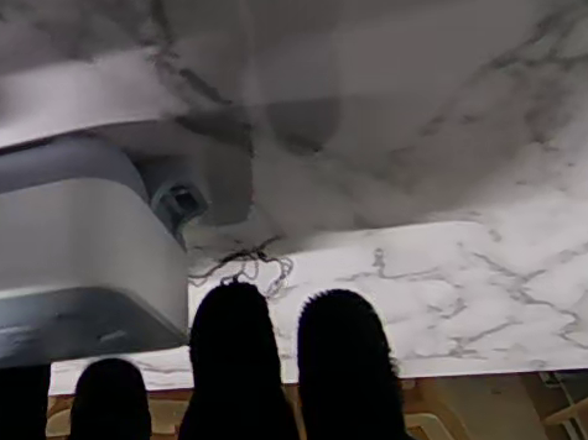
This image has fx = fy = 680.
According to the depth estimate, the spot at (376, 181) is 145 mm from the camera.
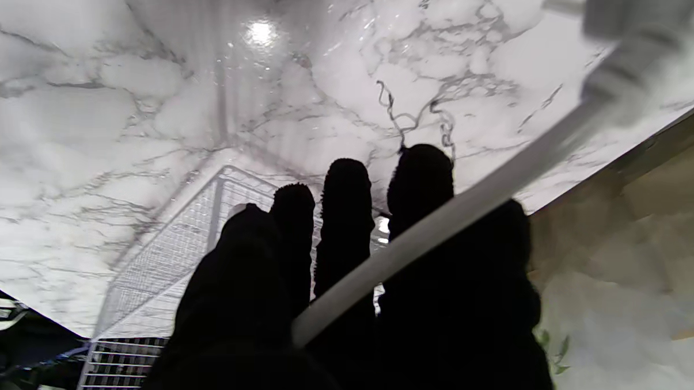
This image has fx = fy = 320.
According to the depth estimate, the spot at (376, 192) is 342 mm from the camera.
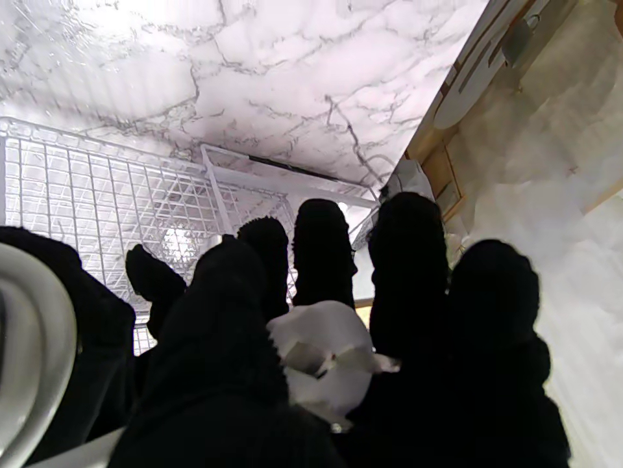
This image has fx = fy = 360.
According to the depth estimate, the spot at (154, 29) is 248 mm from the camera.
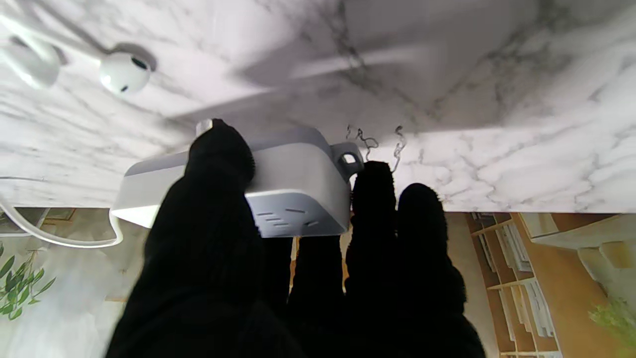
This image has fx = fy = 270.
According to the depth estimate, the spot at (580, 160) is 167 mm from the camera.
